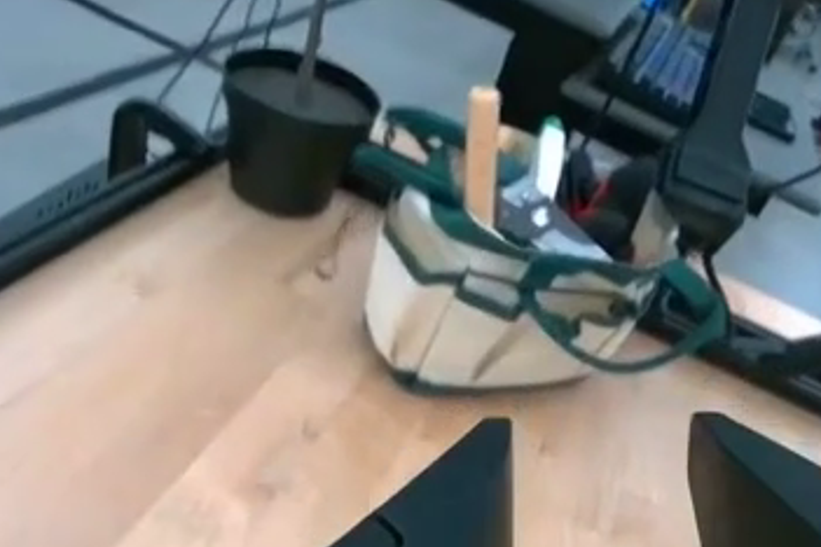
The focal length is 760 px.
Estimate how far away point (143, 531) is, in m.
0.362
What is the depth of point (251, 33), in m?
2.930
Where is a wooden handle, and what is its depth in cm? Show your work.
Location: (483, 148)
Edge pixels: (477, 220), (485, 87)
Size in the image = √((485 − 477)² + (220 − 87)²) = 133 px
True size ≈ 7.4 cm
Distance = focal length × true size ÷ size in the image = 760 × 7.4 ÷ 133 = 42.3 cm
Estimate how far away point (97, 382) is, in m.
0.418
